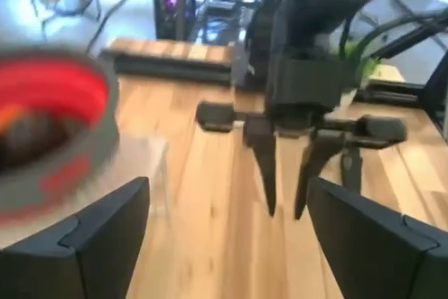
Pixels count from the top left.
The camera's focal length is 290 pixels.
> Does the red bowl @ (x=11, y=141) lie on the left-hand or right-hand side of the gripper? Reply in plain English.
Relative to my fingers, the red bowl @ (x=11, y=141) is on my left.
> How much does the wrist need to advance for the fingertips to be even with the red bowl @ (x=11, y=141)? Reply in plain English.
Projected onto the approach axis, the distance from the fingertips to the red bowl @ (x=11, y=141) comes to 12.4 cm.
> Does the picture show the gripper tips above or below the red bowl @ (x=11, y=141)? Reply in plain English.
In the picture, the gripper tips are below the red bowl @ (x=11, y=141).
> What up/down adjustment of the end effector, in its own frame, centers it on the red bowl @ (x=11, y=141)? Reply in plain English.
The TCP, moving up or down in the gripper's frame to center on the red bowl @ (x=11, y=141), needs to go 2.7 cm down.
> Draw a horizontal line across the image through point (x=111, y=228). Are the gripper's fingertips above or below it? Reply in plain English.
In the image, the gripper's fingertips are above point (x=111, y=228).
